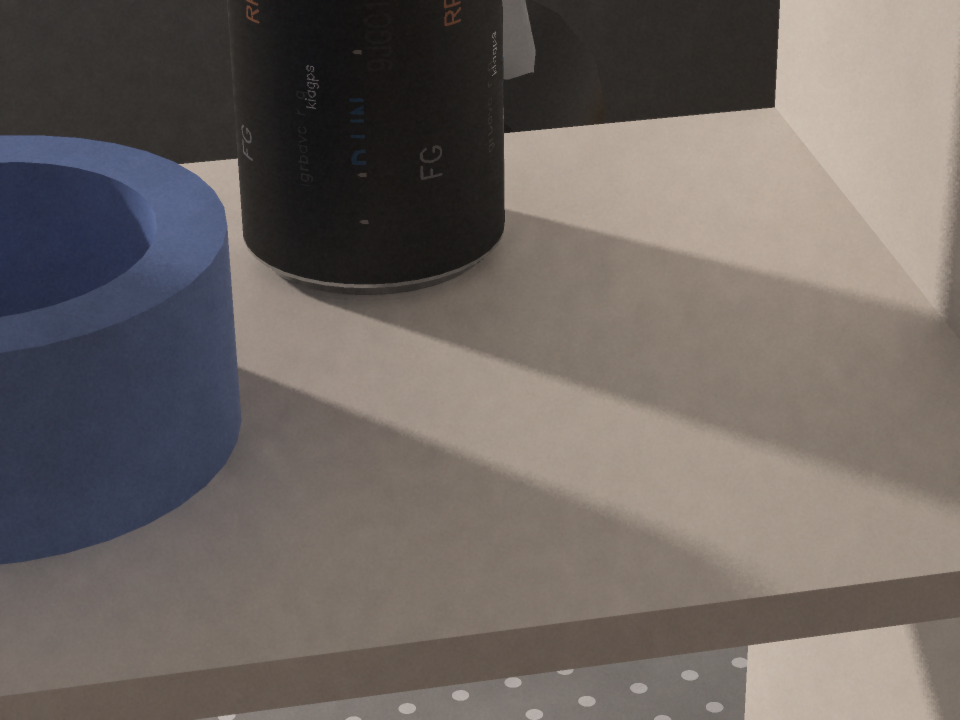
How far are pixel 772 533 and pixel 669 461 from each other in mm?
34

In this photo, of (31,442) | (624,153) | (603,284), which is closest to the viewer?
(31,442)

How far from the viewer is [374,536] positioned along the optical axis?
48.9 centimetres

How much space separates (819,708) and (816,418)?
196mm

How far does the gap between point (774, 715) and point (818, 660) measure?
5.8 cm

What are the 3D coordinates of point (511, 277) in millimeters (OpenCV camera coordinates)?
(8, -20, 590)

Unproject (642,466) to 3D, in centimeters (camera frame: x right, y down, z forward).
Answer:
(3.5, 2.3, 51.2)

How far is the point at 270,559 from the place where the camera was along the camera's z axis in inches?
19.00

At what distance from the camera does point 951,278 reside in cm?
56.0

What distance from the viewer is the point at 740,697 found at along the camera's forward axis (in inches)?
34.75

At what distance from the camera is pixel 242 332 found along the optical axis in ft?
1.859

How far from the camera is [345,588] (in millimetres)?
473

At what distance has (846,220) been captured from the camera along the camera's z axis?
0.615 meters

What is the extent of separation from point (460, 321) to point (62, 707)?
0.160 metres

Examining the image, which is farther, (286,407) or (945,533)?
(286,407)

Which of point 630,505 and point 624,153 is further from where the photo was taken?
point 624,153

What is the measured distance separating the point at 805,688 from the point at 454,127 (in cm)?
23.6

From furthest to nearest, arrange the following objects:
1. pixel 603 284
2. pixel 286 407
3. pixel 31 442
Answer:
pixel 603 284 → pixel 286 407 → pixel 31 442

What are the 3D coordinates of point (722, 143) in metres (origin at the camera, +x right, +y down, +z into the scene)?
(0.067, -0.059, 0.658)

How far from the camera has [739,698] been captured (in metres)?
0.882

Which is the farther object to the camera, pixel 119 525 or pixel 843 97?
pixel 843 97

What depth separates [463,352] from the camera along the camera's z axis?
1.826 ft

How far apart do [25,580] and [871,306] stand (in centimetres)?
21.6
